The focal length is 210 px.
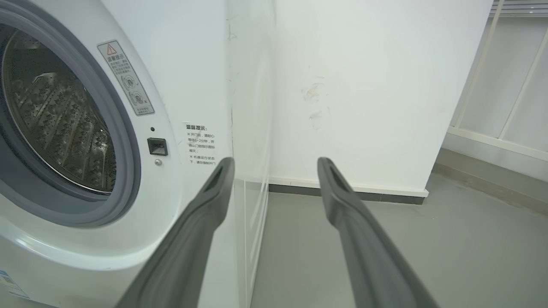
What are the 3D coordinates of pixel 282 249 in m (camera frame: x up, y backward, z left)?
(-0.332, -0.713, -0.036)

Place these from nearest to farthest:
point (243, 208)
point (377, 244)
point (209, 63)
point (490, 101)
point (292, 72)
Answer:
point (377, 244) < point (209, 63) < point (243, 208) < point (292, 72) < point (490, 101)

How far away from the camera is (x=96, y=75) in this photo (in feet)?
0.761

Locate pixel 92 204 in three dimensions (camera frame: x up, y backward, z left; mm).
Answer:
(-96, -374, 328)

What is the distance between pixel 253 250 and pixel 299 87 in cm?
59.5

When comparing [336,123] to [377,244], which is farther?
[336,123]

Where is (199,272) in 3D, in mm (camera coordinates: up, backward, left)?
(-39, -68, 24)

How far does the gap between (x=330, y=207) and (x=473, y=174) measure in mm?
1510

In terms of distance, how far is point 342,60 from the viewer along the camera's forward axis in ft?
2.487

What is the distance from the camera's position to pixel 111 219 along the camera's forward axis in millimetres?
335

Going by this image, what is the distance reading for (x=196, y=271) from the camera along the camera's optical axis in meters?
0.066

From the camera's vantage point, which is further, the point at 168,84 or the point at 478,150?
the point at 478,150

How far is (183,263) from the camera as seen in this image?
0.199ft

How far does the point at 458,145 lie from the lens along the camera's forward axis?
1.304 meters

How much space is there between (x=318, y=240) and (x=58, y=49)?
0.793m

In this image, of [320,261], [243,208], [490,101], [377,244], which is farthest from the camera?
[490,101]

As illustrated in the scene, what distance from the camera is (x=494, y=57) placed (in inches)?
41.43

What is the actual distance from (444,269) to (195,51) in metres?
0.905

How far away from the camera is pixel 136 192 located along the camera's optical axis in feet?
0.990

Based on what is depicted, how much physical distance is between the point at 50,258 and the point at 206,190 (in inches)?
20.53

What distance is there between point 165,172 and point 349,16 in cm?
76.0

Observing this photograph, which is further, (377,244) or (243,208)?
(243,208)

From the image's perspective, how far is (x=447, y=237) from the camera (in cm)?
77.3
